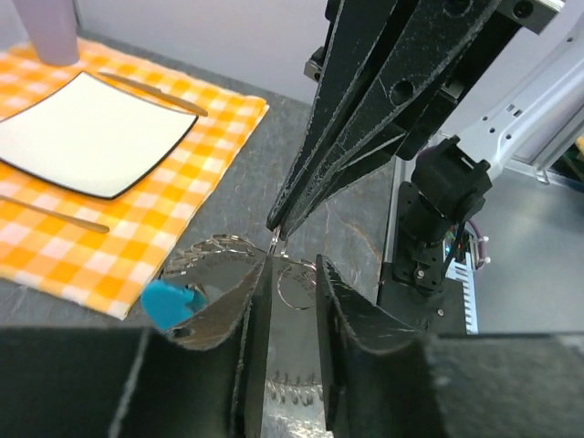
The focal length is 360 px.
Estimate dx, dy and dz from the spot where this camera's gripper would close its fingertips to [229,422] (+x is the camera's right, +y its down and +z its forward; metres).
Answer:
(-0.013, 0.025, -0.073)

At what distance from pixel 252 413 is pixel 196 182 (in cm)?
42.7

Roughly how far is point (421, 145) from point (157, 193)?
38.0cm

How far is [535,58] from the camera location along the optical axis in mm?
607

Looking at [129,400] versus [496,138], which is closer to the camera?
[129,400]

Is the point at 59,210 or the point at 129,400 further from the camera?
the point at 59,210

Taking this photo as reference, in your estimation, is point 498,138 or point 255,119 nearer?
point 498,138

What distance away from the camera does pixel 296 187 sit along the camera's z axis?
6.12 inches

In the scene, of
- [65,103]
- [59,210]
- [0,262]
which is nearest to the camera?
[0,262]

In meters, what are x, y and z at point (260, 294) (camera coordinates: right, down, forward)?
(-0.012, 0.024, 0.118)

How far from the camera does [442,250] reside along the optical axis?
50.7cm

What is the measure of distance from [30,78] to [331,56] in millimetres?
647

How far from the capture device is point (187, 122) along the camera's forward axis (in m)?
0.56

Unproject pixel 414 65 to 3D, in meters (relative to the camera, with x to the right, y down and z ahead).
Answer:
(0.042, -0.055, 0.127)

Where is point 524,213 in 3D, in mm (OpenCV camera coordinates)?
(395, -12, 617)

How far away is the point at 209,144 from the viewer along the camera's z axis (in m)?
0.56

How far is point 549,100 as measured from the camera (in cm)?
37.8

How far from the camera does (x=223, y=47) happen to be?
0.71m

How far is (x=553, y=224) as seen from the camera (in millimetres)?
614

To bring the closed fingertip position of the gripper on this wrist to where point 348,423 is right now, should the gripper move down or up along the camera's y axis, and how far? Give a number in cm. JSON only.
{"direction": "down", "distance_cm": 2.5}

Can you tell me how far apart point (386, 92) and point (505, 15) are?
0.154 ft

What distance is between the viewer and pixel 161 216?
0.45 m

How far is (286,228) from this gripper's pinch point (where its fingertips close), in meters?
0.02

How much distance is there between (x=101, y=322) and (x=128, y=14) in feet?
2.10

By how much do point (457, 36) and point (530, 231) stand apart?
58.4 centimetres

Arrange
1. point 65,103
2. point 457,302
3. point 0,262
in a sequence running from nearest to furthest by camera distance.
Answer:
point 0,262
point 457,302
point 65,103

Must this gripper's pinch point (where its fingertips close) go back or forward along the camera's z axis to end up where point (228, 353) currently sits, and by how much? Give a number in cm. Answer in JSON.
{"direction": "back", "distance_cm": 7.8}
